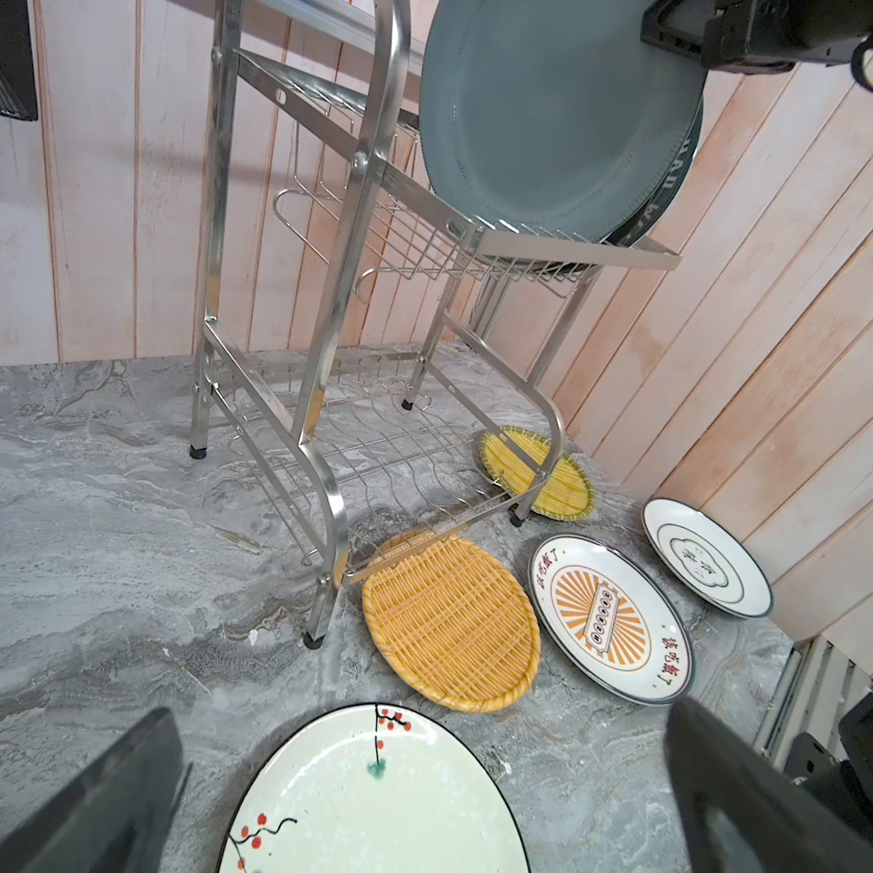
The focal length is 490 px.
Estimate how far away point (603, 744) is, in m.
0.440
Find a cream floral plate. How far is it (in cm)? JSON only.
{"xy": [375, 792], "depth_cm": 34.2}
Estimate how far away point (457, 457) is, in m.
0.679
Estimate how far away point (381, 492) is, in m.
0.574
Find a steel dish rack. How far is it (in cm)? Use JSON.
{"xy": [341, 428], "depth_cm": 63.1}
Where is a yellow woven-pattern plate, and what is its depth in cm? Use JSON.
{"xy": [447, 610], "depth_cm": 47.1}
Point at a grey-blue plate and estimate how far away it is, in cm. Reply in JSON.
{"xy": [559, 110], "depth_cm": 36.3}
